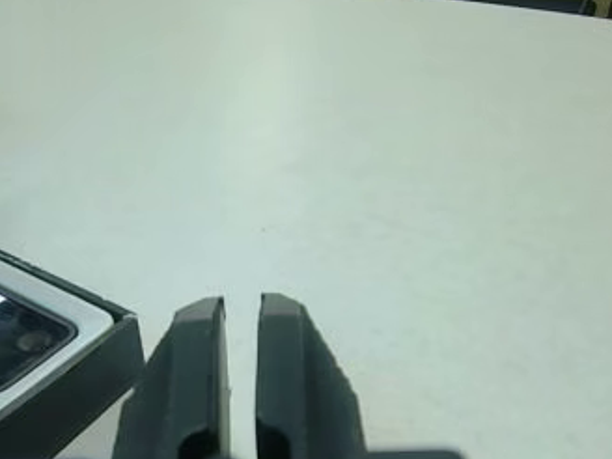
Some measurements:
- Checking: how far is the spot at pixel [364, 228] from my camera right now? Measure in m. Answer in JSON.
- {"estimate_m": 0.219}
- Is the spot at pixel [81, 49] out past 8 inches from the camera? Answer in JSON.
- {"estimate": true}
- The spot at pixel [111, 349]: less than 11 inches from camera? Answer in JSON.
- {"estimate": true}
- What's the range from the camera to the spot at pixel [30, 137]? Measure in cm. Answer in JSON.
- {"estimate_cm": 28.2}
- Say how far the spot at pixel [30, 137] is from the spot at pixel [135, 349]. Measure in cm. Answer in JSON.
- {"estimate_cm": 19.1}
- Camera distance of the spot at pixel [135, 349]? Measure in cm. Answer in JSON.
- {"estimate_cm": 13.7}
